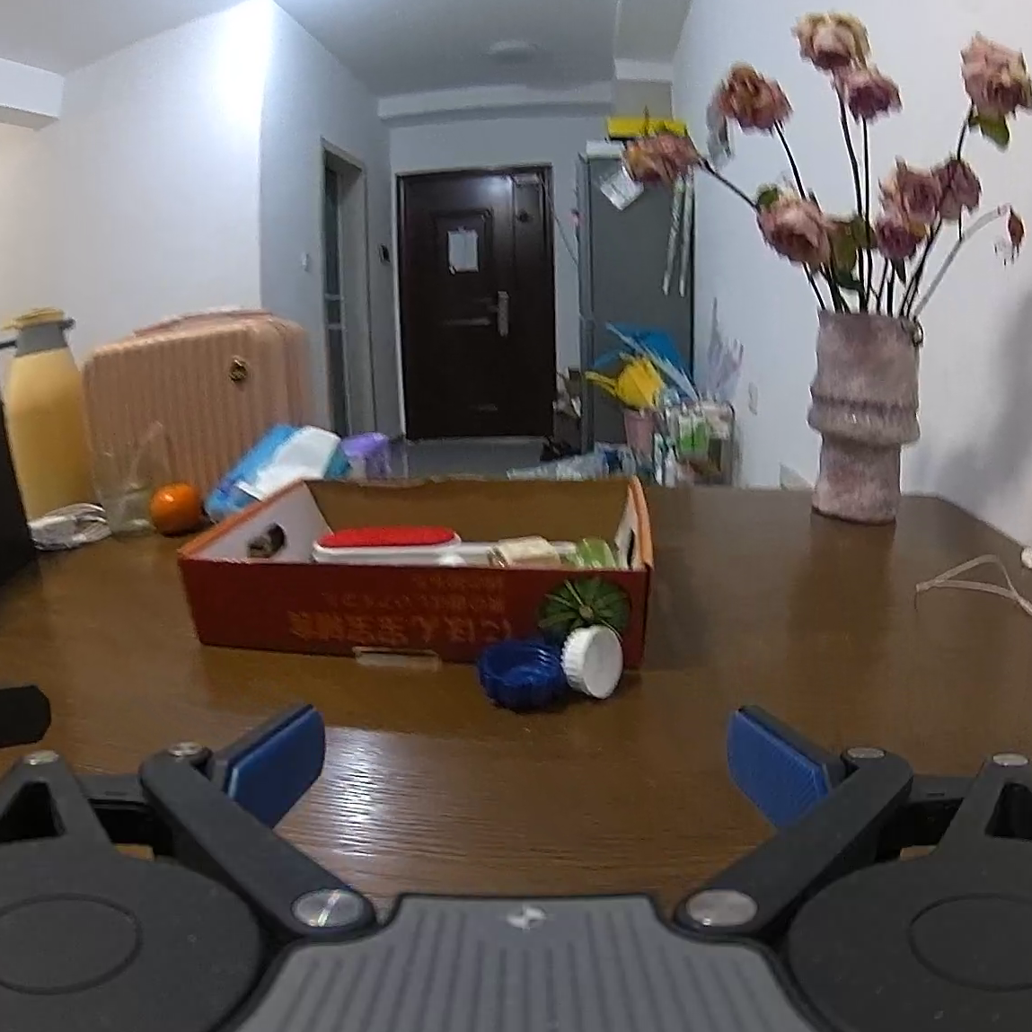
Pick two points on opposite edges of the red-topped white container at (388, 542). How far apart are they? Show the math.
Physical size ≈ 13.3 cm
Edge pixels: (313, 546), (462, 546)
Apparent size = 462 − 313 = 149 px
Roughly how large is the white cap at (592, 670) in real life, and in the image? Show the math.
Physical size ≈ 4.3 cm
Edge pixels: (592, 626), (592, 697)
Apparent size = 697 − 626 = 71 px
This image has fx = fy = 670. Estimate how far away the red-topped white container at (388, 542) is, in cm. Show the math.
Distance from the camera = focal length × physical size ÷ apparent size = 670 × 13.3 ÷ 149 = 59.8 cm
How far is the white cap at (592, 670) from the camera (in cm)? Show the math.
Distance from the camera = focal length × physical size ÷ apparent size = 670 × 4.3 ÷ 71 = 40.6 cm
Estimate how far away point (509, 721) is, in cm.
37.4
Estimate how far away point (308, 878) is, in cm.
6.0
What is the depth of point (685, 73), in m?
2.61
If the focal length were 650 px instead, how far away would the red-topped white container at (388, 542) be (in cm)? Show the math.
Distance from the camera = focal length × physical size ÷ apparent size = 650 × 13.3 ÷ 149 = 58.0 cm
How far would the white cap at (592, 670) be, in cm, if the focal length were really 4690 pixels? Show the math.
Distance from the camera = focal length × physical size ÷ apparent size = 4690 × 4.3 ÷ 71 = 284.0 cm
